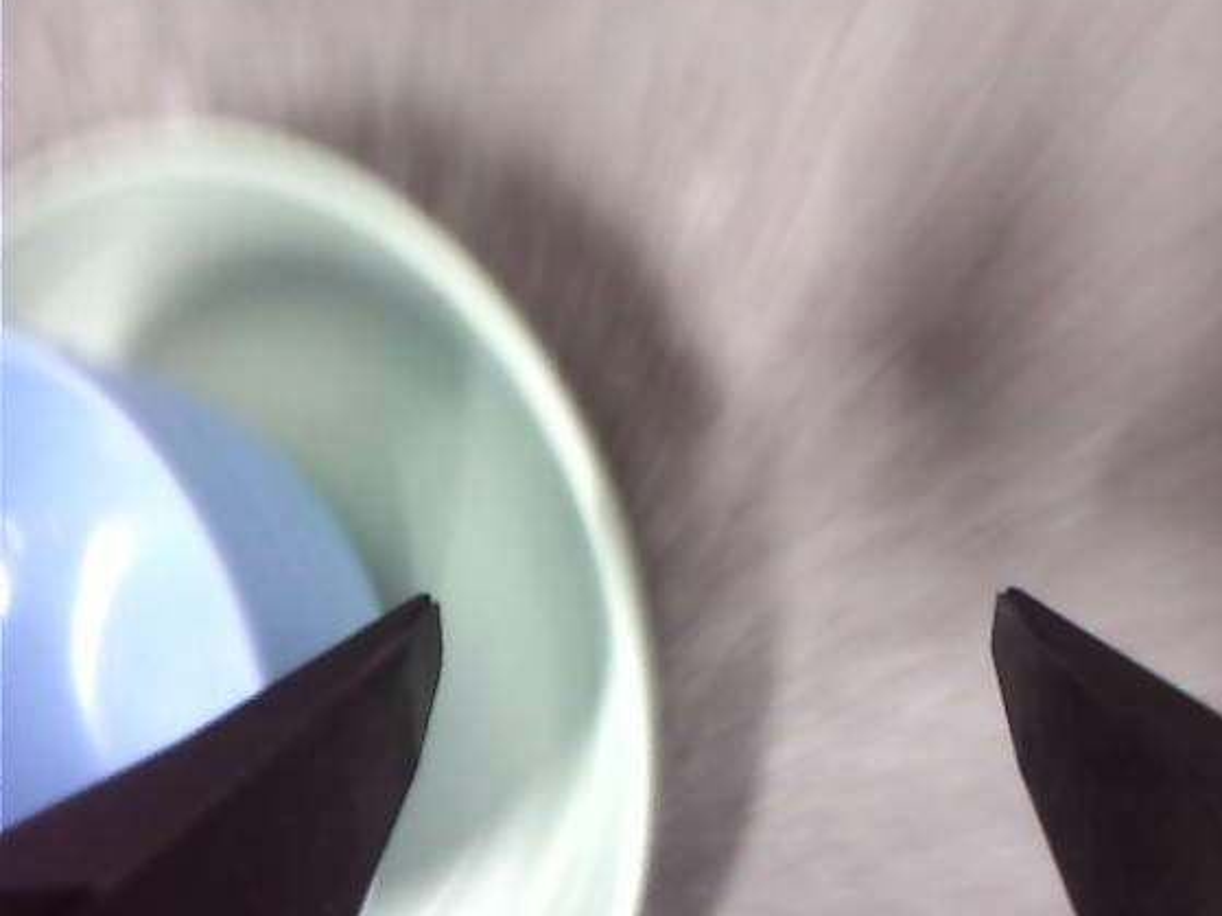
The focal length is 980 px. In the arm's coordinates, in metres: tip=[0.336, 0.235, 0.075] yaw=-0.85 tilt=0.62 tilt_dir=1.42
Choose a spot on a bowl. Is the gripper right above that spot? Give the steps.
Bowl: at (154, 589)
Going straight down, the gripper lands at: (827, 592)
Gap right in the image ≈ -0.134 m
Gap up in the image ≈ -0.006 m
Image right, in the arm's axes = (cos(yaw), sin(yaw)) = (cos(-0.85), sin(-0.85)) = (0.660, -0.751)
Image up, in the arm's axes = (-sin(yaw), cos(yaw)) = (0.751, 0.660)
Move = gap right × image right + gap up × image up = -0.134 × (0.660, -0.751) + (-0.006) × (0.751, 0.660) = (-0.093, 0.097) m
Target = tip + move = (0.336, 0.235) + (-0.093, 0.097) = (0.243, 0.332) m
Distance to move = √((-0.093)² + 0.097²) = 0.134 m
Lined up (within 0.02 m)? 0.134 ≥ 0.02, so no
